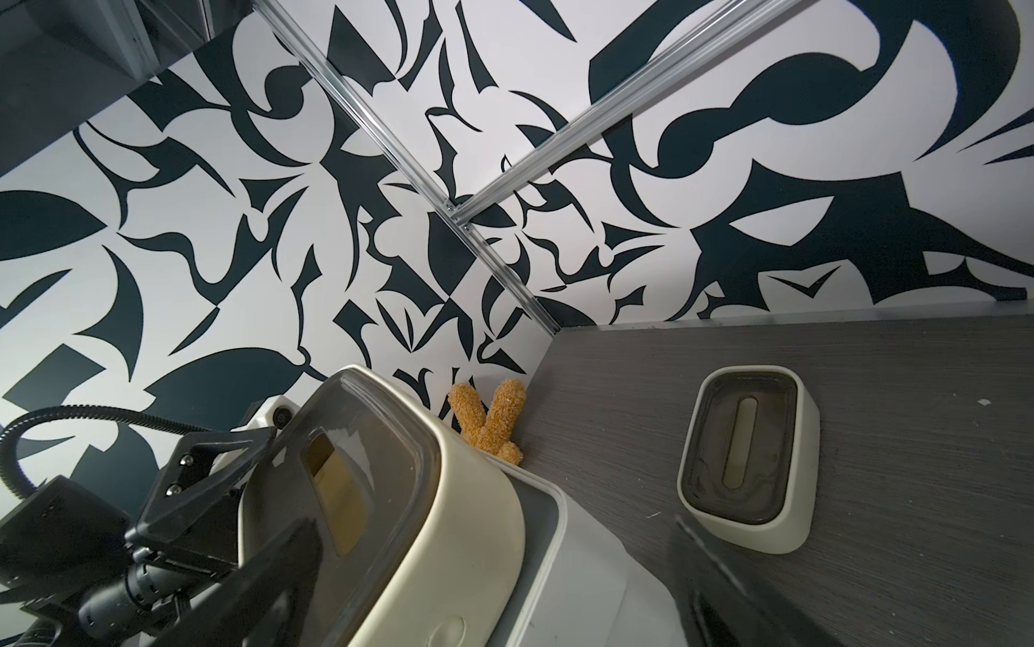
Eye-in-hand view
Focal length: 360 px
For the dark lid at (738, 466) to end up at the brown plush bunny, does it shift right or left?
left
to bring the brown plush bunny to the dark lid, closer to camera or farther from camera?
closer
